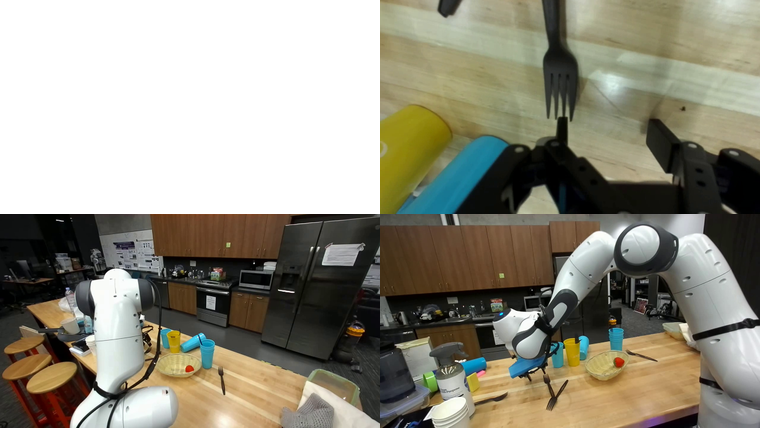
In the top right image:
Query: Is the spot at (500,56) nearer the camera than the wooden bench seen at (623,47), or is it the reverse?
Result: the wooden bench seen at (623,47)
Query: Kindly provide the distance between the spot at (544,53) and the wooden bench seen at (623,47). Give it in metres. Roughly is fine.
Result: roughly 0.05 meters
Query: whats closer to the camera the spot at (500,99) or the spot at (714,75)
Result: the spot at (714,75)
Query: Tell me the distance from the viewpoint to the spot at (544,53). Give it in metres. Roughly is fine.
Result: roughly 0.16 meters
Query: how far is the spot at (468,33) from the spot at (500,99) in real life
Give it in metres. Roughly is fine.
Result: roughly 0.06 meters
